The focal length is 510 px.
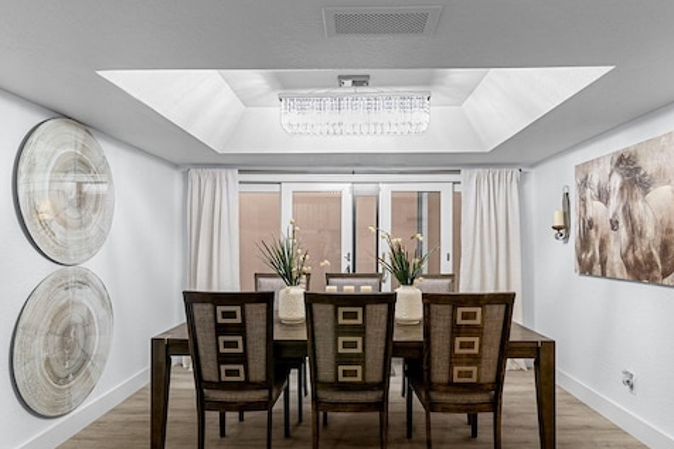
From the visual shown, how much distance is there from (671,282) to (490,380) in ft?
4.20

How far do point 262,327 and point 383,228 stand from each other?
304cm

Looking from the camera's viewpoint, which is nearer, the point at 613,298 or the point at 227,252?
the point at 613,298

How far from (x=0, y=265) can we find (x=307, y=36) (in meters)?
2.04

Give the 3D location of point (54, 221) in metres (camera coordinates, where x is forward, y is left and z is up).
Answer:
(3.17, 1.75, 0.01)

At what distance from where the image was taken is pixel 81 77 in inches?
102

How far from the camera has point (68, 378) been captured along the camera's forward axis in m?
3.29

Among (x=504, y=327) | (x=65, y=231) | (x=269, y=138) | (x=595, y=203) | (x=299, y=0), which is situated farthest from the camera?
(x=269, y=138)

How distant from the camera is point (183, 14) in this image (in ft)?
6.36

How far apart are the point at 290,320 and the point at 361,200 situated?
2.47 meters

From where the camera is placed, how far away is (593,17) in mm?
1952

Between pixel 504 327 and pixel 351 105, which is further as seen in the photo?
pixel 351 105

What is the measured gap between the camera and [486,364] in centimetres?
271

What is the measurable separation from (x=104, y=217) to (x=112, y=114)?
853 millimetres

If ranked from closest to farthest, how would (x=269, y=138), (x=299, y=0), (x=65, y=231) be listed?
(x=299, y=0), (x=65, y=231), (x=269, y=138)

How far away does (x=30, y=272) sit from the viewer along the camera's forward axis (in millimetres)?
2975

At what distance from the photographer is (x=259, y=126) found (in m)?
4.77

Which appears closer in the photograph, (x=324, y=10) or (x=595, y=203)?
(x=324, y=10)

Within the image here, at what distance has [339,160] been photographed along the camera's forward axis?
16.8 ft

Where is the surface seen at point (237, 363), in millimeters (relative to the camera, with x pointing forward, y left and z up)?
(2740, 546, -760)

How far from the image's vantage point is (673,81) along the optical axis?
268cm

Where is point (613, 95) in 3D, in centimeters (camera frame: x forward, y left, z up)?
(292, -157, 73)

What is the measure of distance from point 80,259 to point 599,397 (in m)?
3.94
